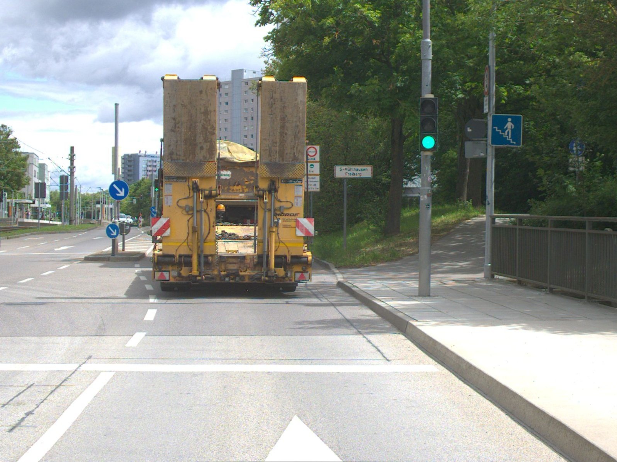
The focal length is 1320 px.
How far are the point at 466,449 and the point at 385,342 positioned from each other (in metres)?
6.39

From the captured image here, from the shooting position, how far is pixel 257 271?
20.7m

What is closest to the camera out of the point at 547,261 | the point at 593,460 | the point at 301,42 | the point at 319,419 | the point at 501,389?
the point at 593,460

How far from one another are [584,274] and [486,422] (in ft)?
32.8

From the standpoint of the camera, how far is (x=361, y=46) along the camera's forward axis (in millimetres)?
34338

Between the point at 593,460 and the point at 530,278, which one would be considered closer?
the point at 593,460

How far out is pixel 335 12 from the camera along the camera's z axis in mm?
33998

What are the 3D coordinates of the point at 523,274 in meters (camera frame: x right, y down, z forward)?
(3.73, 0.76, 23.00)

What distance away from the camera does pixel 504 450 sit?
848cm

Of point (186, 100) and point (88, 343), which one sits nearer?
point (88, 343)

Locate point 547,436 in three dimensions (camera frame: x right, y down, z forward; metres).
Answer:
(1.57, 1.35, 8.76)

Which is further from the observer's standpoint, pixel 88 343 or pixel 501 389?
pixel 88 343

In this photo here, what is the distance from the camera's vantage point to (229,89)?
796 inches

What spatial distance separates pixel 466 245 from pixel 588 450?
86.6 feet

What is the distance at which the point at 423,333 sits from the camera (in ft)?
49.6

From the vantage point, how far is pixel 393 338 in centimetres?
1544

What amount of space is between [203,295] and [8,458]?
13779 mm

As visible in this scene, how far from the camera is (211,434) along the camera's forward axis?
8953 millimetres

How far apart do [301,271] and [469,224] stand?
56.1 feet

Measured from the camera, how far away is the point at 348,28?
1329 inches

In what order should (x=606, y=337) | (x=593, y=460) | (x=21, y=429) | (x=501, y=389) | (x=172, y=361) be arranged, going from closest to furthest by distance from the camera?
(x=593, y=460) < (x=21, y=429) < (x=501, y=389) < (x=172, y=361) < (x=606, y=337)

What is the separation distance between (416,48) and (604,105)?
40.9 ft

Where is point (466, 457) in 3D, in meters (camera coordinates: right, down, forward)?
(0.98, 1.39, 8.19)
